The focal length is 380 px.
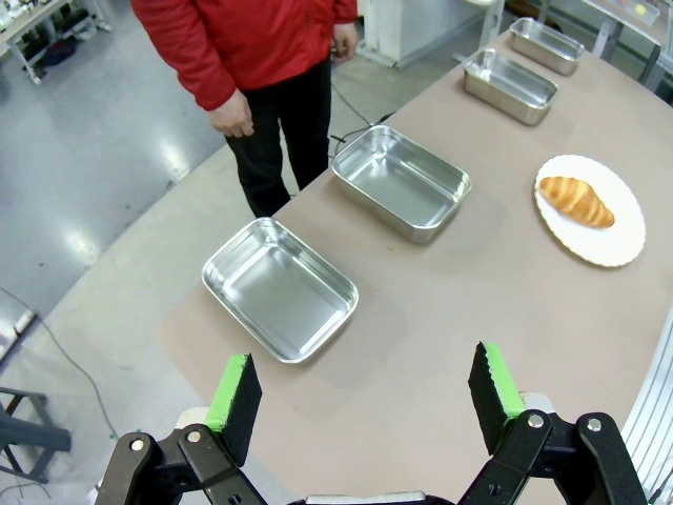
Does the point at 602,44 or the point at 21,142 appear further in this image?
the point at 21,142

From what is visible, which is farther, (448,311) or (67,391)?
(67,391)

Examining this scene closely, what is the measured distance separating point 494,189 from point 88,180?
2.18 metres

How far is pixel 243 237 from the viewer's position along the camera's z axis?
50.1cm

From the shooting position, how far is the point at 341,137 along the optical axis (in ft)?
6.10

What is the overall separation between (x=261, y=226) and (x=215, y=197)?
4.441ft

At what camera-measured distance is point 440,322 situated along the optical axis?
480 mm

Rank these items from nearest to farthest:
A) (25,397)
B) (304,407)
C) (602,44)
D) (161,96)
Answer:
1. (304,407)
2. (25,397)
3. (602,44)
4. (161,96)

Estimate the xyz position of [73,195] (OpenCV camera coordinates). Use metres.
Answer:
(-1.543, -0.368, 1.843)

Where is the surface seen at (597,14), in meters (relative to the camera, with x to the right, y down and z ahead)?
(2.384, -2.228, 2.370)

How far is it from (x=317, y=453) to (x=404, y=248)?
0.978 feet

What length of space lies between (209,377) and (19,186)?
2.59m

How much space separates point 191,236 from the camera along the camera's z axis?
1.65 metres

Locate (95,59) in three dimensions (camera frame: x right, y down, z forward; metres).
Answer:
(-2.195, -1.803, 2.640)

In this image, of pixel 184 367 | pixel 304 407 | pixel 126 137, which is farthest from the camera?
pixel 126 137

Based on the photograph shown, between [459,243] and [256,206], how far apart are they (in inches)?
35.84

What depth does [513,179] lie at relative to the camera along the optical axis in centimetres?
58.3

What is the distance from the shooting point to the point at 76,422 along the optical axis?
1255 millimetres

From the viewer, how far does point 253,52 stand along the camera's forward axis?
2.202ft

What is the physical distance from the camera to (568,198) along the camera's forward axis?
20.21 inches

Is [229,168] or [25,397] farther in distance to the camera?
[229,168]

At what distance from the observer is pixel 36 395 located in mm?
1283

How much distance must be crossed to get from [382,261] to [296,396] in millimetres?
215
